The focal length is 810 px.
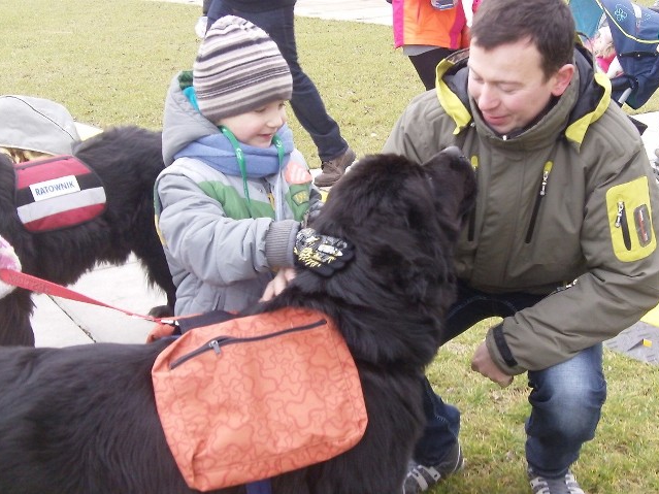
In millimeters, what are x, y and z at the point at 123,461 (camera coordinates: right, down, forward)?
(-514, 535, 2043)

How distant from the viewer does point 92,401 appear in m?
2.07

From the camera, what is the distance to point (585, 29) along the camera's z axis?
528 cm

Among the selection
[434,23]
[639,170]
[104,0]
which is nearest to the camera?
[639,170]

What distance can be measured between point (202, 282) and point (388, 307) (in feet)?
2.59

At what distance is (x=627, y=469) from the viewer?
310 centimetres

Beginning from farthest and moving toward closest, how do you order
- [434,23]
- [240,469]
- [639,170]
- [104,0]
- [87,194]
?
1. [104,0]
2. [434,23]
3. [87,194]
4. [639,170]
5. [240,469]

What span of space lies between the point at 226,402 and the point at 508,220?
1119 mm

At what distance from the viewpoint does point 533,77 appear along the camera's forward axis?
2.39 m

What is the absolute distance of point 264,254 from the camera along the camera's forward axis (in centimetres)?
226

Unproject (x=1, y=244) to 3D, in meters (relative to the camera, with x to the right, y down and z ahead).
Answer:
(-1.23, -0.01, 3.09)

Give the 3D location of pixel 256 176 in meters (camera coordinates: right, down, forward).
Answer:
(-0.24, -0.24, 2.72)

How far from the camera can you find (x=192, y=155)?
266 cm

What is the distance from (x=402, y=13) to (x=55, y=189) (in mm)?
3072

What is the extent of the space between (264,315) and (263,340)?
92 mm

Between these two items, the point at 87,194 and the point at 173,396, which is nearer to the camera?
the point at 173,396

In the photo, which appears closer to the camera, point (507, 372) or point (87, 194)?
point (507, 372)

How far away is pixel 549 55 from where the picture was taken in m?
2.36

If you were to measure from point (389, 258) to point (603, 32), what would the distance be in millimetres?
3692

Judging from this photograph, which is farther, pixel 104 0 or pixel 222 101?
pixel 104 0

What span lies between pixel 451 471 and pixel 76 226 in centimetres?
196

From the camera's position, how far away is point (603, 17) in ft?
16.6

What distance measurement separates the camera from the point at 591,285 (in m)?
2.57
